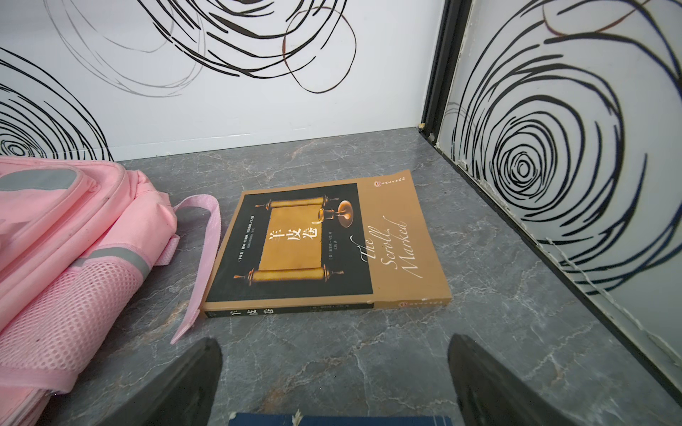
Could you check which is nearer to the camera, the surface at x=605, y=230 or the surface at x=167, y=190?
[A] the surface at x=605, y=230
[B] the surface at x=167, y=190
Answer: [A]
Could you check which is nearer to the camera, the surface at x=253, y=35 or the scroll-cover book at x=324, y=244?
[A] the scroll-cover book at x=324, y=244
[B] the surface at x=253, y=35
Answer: [A]
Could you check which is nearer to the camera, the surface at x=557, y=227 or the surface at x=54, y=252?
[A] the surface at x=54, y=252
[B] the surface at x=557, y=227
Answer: [A]
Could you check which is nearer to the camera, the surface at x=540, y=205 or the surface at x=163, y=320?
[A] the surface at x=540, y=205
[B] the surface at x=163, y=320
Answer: [B]
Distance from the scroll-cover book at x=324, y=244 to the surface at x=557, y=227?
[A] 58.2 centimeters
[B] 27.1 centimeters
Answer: [B]
